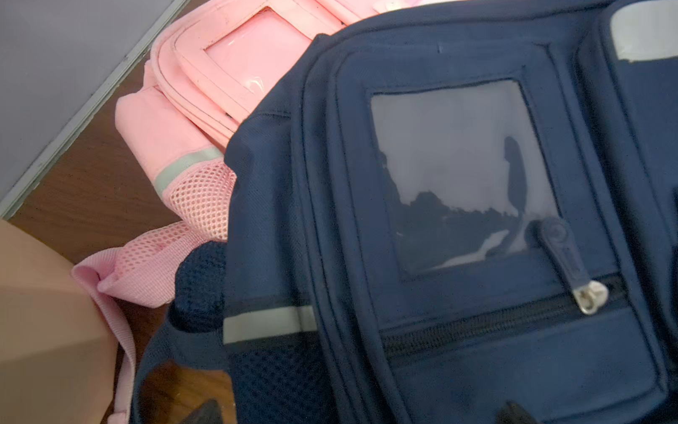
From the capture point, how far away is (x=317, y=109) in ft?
0.45

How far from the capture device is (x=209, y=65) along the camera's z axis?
0.21 meters

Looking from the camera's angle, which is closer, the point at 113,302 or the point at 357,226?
the point at 357,226

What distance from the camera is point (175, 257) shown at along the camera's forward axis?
0.607 feet

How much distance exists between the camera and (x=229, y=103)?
196 mm

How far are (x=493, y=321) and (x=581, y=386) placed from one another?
0.128 feet

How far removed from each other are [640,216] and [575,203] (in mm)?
25

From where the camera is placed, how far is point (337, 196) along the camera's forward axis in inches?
4.74

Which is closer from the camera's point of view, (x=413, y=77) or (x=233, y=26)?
(x=413, y=77)

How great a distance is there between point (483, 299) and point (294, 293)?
0.08m

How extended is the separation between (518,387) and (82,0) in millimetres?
456

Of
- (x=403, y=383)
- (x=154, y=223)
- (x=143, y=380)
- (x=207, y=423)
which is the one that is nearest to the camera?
(x=207, y=423)

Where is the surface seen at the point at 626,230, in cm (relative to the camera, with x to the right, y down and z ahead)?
(12.6, 0.8, 11.6)

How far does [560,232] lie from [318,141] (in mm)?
112

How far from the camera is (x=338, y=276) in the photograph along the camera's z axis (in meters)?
0.11

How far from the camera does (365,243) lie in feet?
0.38

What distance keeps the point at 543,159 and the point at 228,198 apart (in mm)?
167

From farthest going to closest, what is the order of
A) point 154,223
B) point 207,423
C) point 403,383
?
point 154,223, point 403,383, point 207,423

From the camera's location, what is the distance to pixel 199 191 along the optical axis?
174 mm

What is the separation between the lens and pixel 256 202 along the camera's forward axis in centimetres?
13.4

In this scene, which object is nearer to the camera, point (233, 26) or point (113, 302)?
point (113, 302)

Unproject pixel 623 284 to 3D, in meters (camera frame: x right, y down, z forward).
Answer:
(0.118, 0.028, 0.109)

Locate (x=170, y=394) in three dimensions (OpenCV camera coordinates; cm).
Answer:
(-10.4, 10.6, 17.4)
